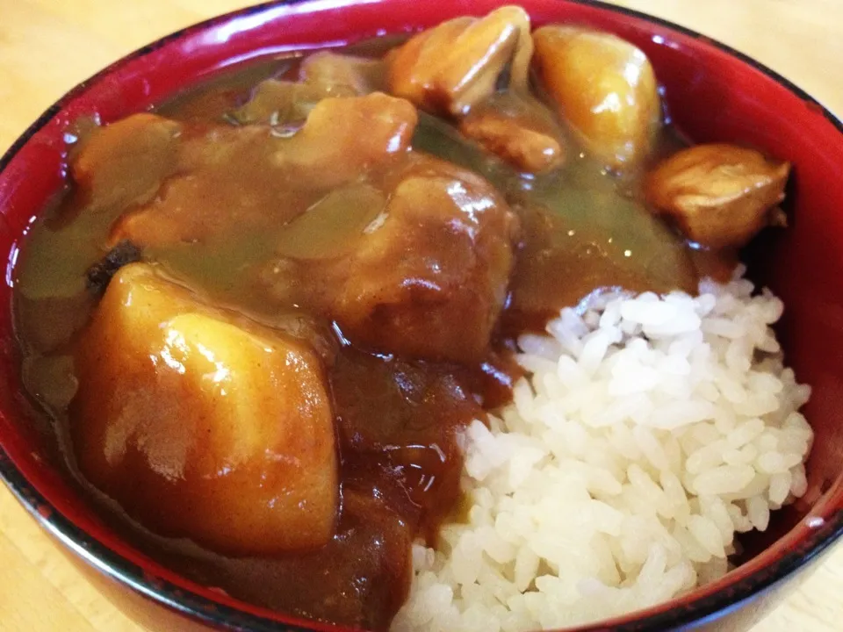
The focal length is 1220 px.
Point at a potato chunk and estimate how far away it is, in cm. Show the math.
Position in the image: (205, 421)
Edge pixels: (94, 316), (326, 540)
Span in pixels = √((326 - 94)² + (540 - 316)²) = 322 px
Actual span ≈ 4.8 cm
Depth = focal length · actual span / span in pixels = 1220 · 4.8 / 322 = 18.2 cm
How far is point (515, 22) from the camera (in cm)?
23.6
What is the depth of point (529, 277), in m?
0.22
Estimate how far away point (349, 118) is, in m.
0.22
